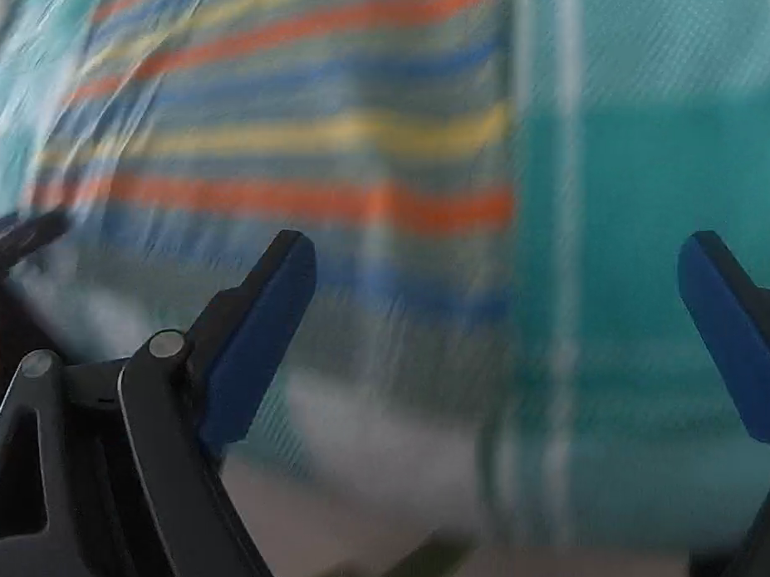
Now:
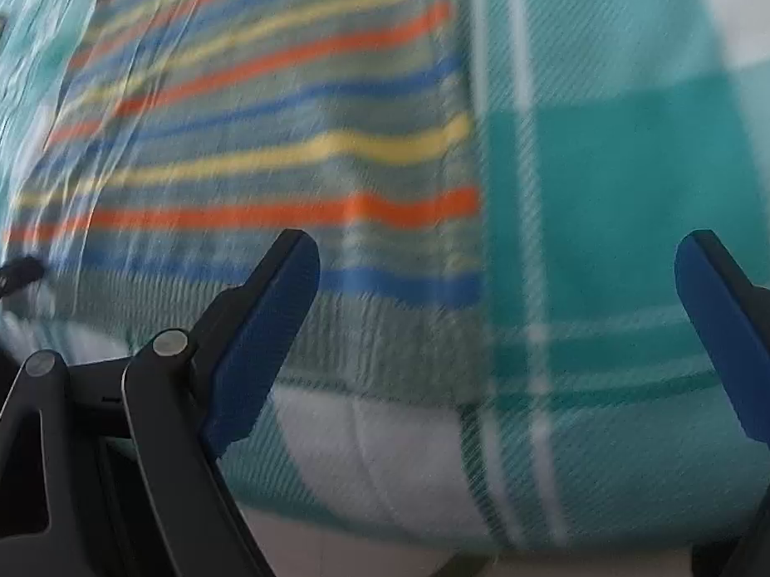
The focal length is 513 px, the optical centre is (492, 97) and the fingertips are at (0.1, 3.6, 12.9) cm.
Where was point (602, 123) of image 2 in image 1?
[653, 131]
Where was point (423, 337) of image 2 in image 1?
[444, 346]
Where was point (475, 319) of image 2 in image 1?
[500, 333]
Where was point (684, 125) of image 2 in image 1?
[742, 142]
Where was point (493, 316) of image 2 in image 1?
[520, 332]
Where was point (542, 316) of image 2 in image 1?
[572, 336]
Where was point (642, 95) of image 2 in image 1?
[699, 104]
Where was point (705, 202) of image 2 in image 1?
[757, 233]
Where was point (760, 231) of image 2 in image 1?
out of view
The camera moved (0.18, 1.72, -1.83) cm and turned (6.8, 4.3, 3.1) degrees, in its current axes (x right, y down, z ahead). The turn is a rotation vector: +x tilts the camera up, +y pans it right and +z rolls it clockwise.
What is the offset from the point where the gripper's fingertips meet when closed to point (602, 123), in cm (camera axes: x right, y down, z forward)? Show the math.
In image 1: (653, 131)
Lens distortion: small
Corrected for the turn = (653, 131) rotated by (-6.8, -4.3, -3.1) degrees = (617, 184)
Shift in y = 184 - 123 = 61 px
Pixels from centre = 184 - 97 = 87 px
Depth = (focal length · move down - pixels from centre · move ahead) / shift = (513 · 1.72 - 87 · (-1.83)) / 61 = (882.36 - (-159.21)) / 61 = 1041.57 / 61 = 17.1 cm
Right of the camera = (x - centre x) · depth / focal length = (602 - 492) · 17.1 / 513 = 3.7 cm
Down from the camera = (y - centre y) · depth / focal length = (123 - 97) · 17.1 / 513 = 0.9 cm
Offset = (right, down, depth) - fingertips = (3.7, 0.9, 17.1) - (0.1, 3.6, 12.9) = (3.6, -2.7, 4.2) cm
Between the fingers? no
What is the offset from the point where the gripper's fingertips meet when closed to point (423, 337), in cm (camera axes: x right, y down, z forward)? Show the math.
In image 1: (444, 346)
Lens distortion: large, but it mostly cancels out here
Corrected for the turn = (444, 346) rotated by (-6.8, -4.3, -3.1) degrees = (416, 433)
Shift in y = 433 - 337 = 96 px
Pixels from centre = 433 - 97 = 336 px
Depth = (focal length · move down - pixels from centre · move ahead) / shift = (513 · 1.72 - 336 · (-1.83)) / 96 = (882.36 - (-614.88)) / 96 = 1497.24 / 96 = 15.6 cm
Right of the camera ≈ -2.3 cm
Down from the camera ≈ 8.0 cm
Offset = (right, down, depth) - fingertips = (-2.3, 8.0, 15.6) - (0.1, 3.6, 12.9) = (-2.4, 4.4, 2.7) cm
Between the fingers? no
